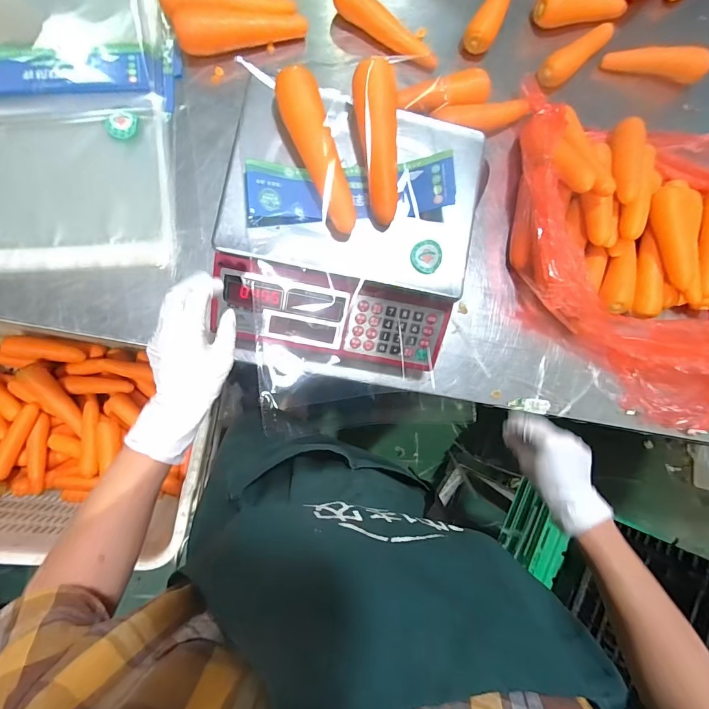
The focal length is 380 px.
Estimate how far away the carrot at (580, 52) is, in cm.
62.1
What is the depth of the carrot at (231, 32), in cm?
55.0
